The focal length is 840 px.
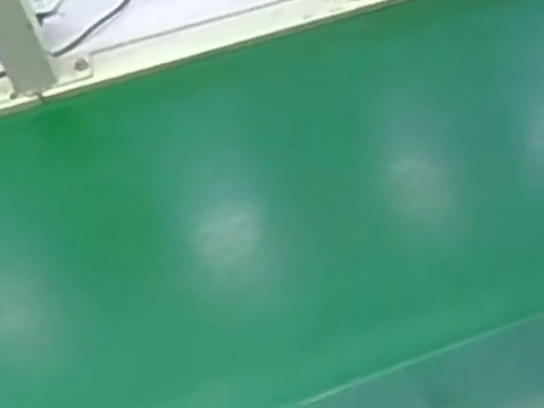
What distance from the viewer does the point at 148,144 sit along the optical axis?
31.36 inches

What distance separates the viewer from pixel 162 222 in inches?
32.92

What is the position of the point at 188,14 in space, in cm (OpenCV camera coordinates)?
(-8.2, -19.1, 85.4)

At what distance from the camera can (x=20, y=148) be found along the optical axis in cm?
78.6

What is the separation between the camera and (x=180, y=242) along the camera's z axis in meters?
0.846

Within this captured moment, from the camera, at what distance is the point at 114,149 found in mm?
797

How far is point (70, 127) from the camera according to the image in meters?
0.782

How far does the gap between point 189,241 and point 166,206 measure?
0.143 ft

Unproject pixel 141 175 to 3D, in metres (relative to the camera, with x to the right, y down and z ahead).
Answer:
(-0.120, -0.028, 0.812)

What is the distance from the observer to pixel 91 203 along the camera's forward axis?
0.819 metres

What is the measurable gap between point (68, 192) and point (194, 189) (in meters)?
0.113

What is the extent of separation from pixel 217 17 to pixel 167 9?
61mm

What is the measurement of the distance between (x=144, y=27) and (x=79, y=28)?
6.5 cm

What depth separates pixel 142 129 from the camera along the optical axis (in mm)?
788

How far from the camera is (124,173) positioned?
0.810 metres

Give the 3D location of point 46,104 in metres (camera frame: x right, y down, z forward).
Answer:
(-0.195, -0.089, 0.770)
